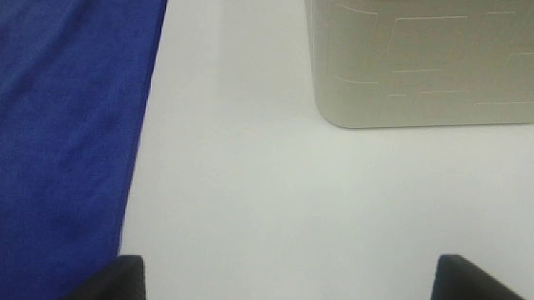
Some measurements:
Which side would I find the beige basket at (441, 58) on relative to my fingers, left or right? Reply in plain English. -> right
How much should the hand move up or down, in its own frame, to line up with the beige basket at (441, 58)? Reply in plain English. -> The beige basket at (441, 58) is 21 mm up.
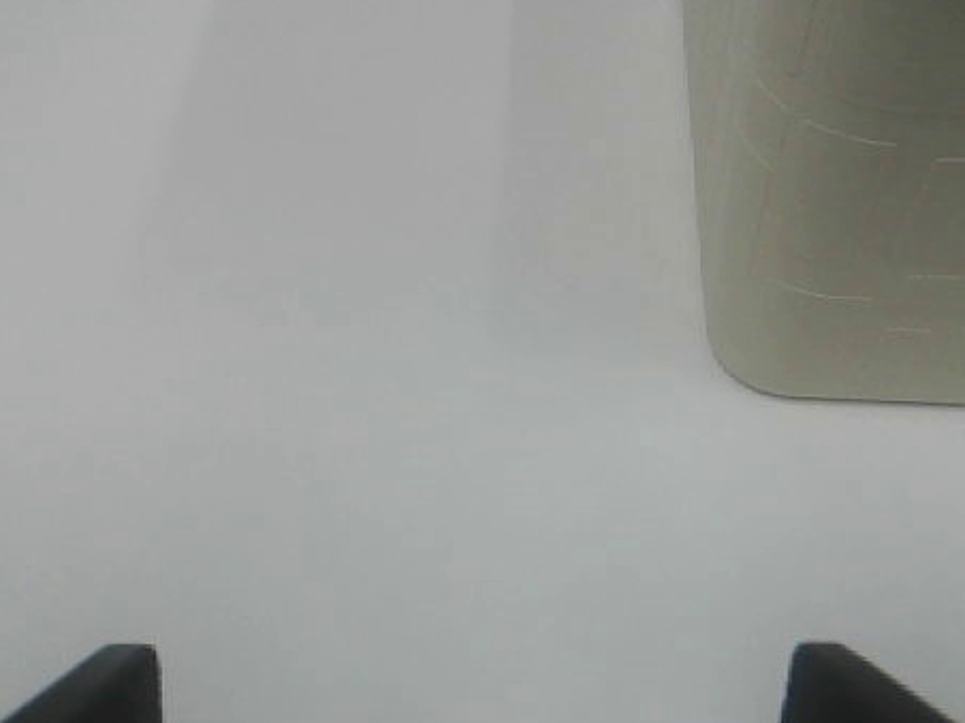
Which side would I find the beige basket at (919, 182) on relative to my fingers, left or right? Reply in plain English. -> right
How much should the hand move up or down, in its own frame, to line up with the beige basket at (919, 182)? Reply in plain English. -> The beige basket at (919, 182) is 32 mm up.
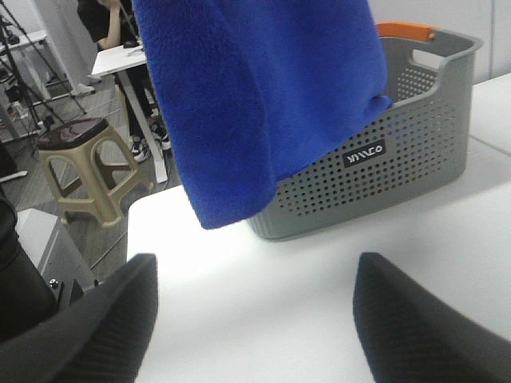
Which side would I find the grey perforated basket at (383, 159) on relative to my fingers, left or right? Reply in plain English. -> right
How much should the hand move up or down, in its own frame, to line up with the towel at (255, 104)? Reply in plain English. -> The towel at (255, 104) is 33 mm up.
